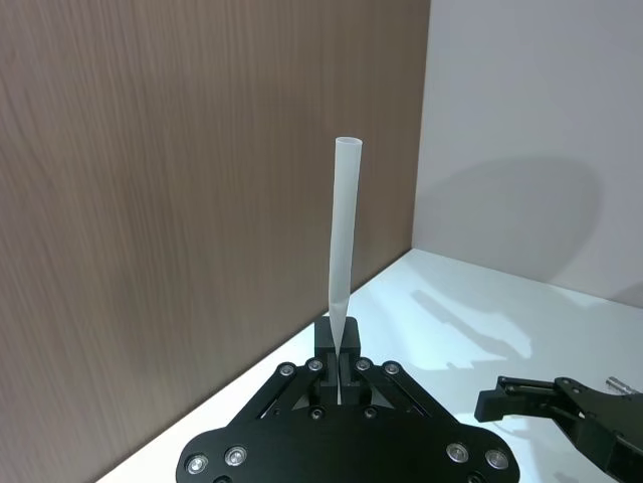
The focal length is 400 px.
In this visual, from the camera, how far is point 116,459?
1.349ft

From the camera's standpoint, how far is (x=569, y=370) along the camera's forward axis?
53.2 cm

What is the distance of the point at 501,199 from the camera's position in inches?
28.50

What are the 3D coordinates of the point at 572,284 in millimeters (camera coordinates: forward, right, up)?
(702, 451, -73)

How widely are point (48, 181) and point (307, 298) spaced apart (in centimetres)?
39.5

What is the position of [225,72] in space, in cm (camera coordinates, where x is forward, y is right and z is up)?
(39.7, -9.6, 17.2)

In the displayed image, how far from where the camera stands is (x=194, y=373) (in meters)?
0.471

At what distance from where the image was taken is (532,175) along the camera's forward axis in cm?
67.7

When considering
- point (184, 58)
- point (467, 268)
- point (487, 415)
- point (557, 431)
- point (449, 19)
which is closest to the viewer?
point (487, 415)

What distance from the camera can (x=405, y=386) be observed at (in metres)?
0.150

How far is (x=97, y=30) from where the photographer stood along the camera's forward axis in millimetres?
300

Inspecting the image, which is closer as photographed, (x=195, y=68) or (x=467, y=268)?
(x=195, y=68)

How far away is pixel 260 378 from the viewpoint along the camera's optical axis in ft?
1.735

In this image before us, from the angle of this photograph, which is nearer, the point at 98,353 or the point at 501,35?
the point at 98,353

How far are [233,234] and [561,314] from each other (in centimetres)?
54.9

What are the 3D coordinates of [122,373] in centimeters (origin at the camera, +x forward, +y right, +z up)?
(39.3, -19.9, -13.1)

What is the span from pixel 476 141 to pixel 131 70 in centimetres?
58.9

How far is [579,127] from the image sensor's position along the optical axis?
0.611m

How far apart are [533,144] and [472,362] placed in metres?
0.379

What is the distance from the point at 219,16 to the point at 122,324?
310 millimetres

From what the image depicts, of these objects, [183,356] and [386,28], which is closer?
[183,356]

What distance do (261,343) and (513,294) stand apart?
46.0cm

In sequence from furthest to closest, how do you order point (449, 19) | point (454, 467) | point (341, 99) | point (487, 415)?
point (449, 19)
point (341, 99)
point (487, 415)
point (454, 467)
